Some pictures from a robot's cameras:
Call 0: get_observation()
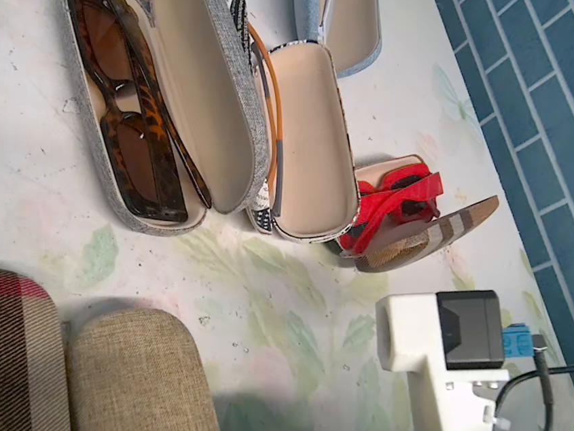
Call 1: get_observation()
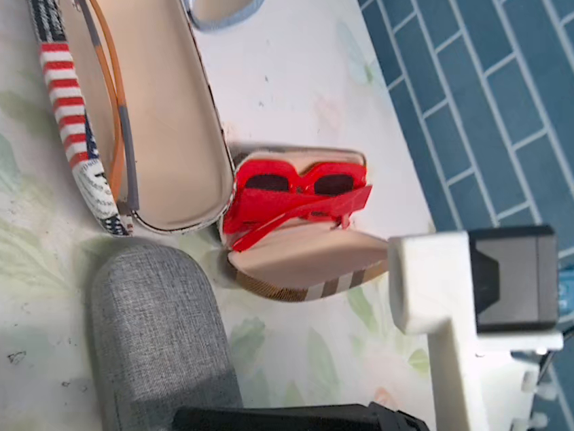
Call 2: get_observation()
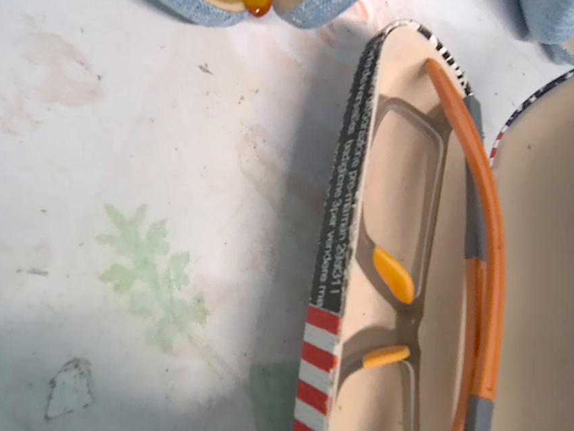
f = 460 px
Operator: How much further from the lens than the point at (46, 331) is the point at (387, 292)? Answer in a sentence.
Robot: The distance from the camera to the point at (387, 292) minus the distance to the point at (46, 331) comes out to 1.4in.
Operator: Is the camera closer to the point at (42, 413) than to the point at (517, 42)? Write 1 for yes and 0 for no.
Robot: 1
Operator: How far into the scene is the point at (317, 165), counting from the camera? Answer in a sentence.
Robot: In this image, the depth of the point at (317, 165) is roughly 5.6in.
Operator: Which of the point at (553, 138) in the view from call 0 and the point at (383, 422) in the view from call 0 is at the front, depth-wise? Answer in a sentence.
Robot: Comparing how far the point at (553, 138) in the view from call 0 and the point at (383, 422) in the view from call 0 are from the camera, the nearer is the point at (383, 422) in the view from call 0.
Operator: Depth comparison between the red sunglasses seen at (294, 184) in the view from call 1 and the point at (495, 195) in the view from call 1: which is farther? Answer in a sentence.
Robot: Of the pair the red sunglasses seen at (294, 184) in the view from call 1 and the point at (495, 195) in the view from call 1, the one farther out is the point at (495, 195) in the view from call 1.
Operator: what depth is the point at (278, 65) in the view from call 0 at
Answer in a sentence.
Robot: The range from the camera to the point at (278, 65) in the view from call 0 is 14.0in.
